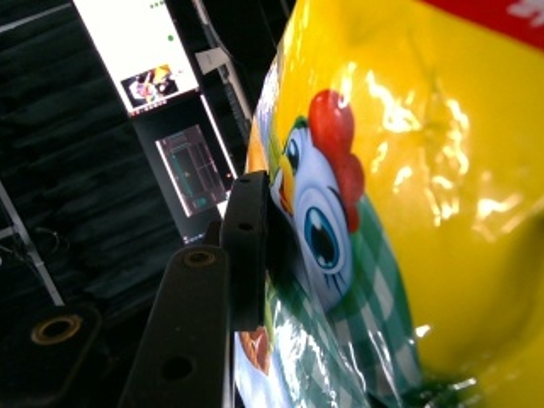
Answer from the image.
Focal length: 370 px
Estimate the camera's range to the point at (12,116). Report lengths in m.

2.21

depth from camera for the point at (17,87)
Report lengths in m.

2.20

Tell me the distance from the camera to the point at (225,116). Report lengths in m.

1.98

